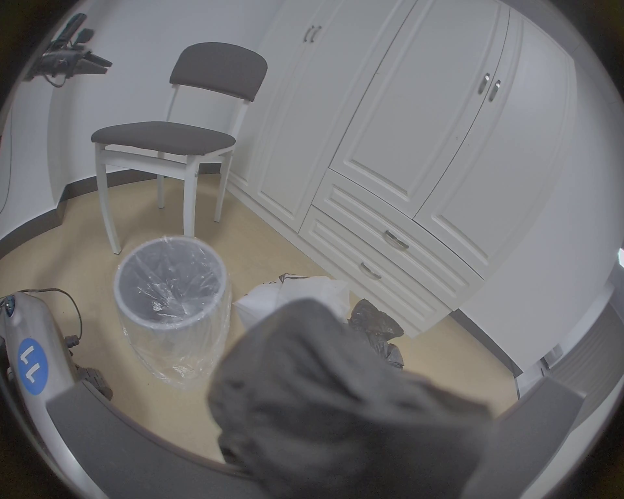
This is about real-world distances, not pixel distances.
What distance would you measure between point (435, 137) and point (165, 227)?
44.74 inches

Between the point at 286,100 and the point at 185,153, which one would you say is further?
the point at 286,100

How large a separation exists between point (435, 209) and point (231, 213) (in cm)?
99.8

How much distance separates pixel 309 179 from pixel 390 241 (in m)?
0.443

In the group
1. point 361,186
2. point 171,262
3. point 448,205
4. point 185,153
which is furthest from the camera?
point 361,186

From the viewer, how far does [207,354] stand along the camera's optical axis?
0.258 m

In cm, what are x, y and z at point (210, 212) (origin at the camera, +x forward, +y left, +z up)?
(84.1, 56.6, 20.8)

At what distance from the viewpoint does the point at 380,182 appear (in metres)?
0.583

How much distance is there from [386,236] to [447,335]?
2.860ft

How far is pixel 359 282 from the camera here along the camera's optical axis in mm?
770

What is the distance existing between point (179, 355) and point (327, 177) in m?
0.744

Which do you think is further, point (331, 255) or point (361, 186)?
point (331, 255)

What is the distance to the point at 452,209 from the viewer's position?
47.8 cm

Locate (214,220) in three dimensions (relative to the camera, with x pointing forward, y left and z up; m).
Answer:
(0.806, 0.511, 0.156)

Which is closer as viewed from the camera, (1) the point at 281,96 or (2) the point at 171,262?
(2) the point at 171,262

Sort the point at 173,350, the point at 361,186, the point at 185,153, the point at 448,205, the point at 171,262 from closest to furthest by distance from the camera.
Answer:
the point at 173,350, the point at 185,153, the point at 171,262, the point at 448,205, the point at 361,186

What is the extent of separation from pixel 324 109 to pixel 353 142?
20.6 cm

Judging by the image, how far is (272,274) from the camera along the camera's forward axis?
0.706 m

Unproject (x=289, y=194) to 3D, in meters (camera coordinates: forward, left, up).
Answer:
(0.821, 0.113, 0.280)

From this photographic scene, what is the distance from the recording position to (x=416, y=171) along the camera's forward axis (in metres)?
0.505

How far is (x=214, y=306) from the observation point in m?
0.266

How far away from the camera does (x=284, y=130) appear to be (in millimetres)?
714

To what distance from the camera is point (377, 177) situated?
1.915ft
